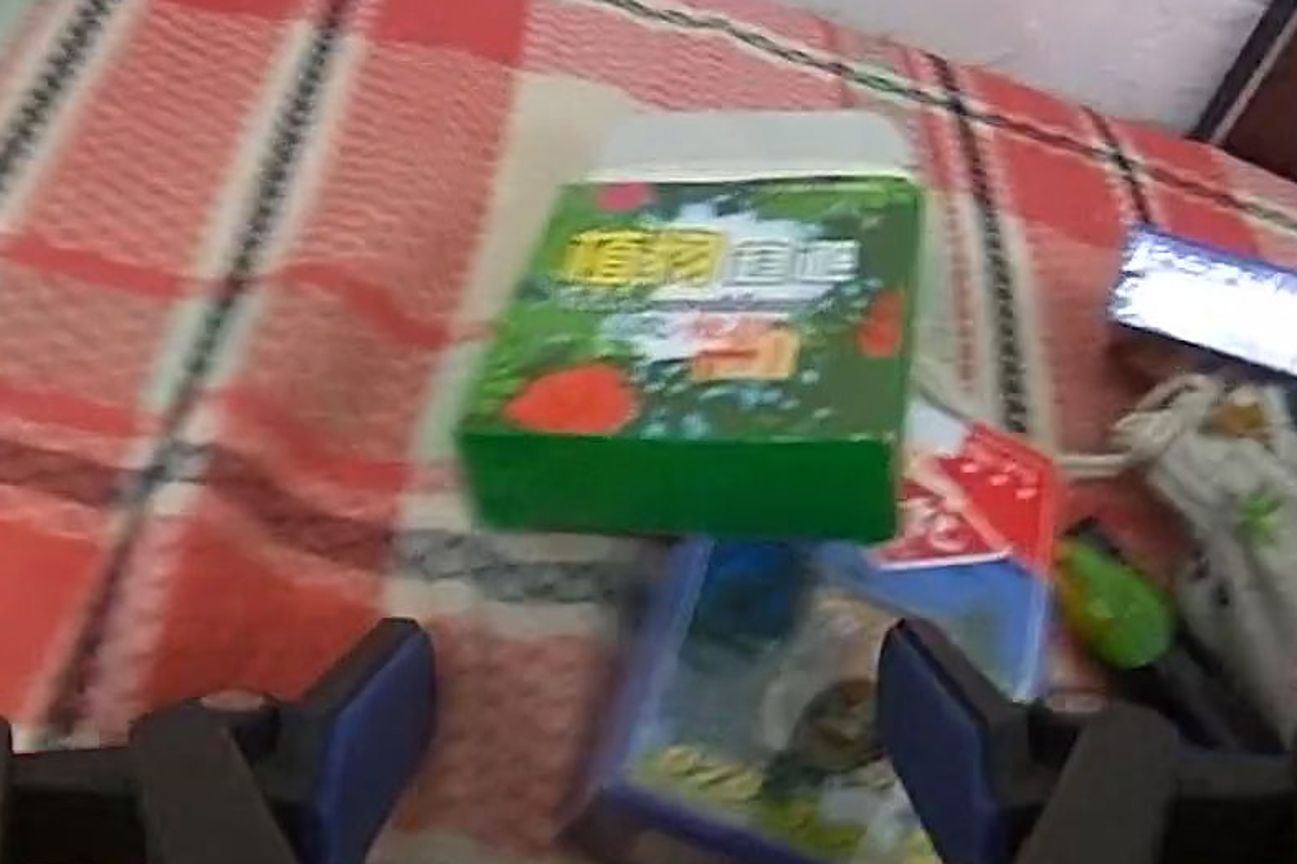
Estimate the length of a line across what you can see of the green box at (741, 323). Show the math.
Real size ≈ 5.9 cm
Opposite edges: (504, 308), (916, 335)
Size in pixels = sqrt((916 - 504)^2 + (335 - 308)^2) = 413 px
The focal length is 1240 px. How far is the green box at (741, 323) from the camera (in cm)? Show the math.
Depth = focal length * real size / size in pixels = 1240 * 5.9 / 413 = 17.7 cm
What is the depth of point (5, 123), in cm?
20.2
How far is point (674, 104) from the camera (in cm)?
26.3
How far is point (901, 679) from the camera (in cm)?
12.7
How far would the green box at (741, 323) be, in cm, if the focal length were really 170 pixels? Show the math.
Depth = focal length * real size / size in pixels = 170 * 5.9 / 413 = 2.4 cm
